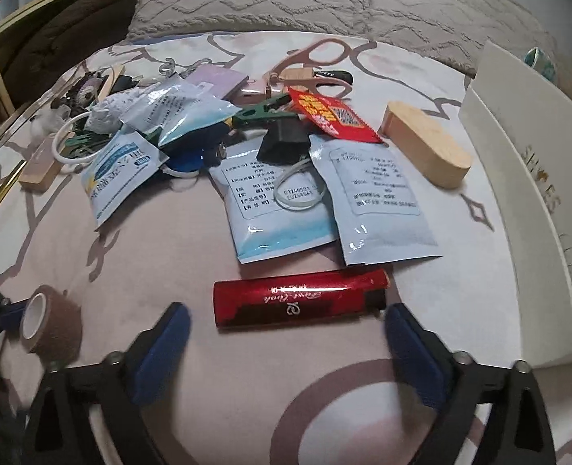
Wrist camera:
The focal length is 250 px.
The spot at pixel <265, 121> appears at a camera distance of 6.8 in.
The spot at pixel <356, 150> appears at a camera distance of 5.9 in.
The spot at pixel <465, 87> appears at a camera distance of 10.3 in.
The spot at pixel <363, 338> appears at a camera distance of 4.0 in.
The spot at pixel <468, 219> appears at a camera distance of 5.6 in.
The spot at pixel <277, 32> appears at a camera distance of 12.2 in.
